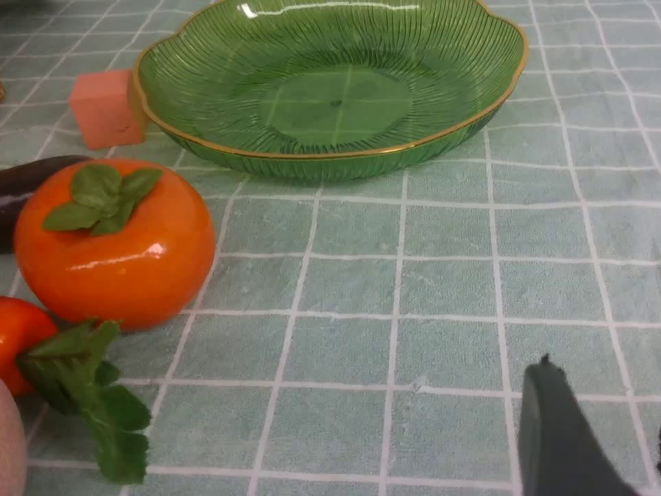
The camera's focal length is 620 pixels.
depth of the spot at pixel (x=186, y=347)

29.3 centimetres

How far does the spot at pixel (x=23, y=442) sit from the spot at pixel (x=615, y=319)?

24.6 centimetres

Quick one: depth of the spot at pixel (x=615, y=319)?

27.8 centimetres

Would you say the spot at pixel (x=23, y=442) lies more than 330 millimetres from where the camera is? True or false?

false

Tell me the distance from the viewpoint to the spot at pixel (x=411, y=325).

28.8 centimetres

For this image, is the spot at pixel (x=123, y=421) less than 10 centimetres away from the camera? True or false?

false

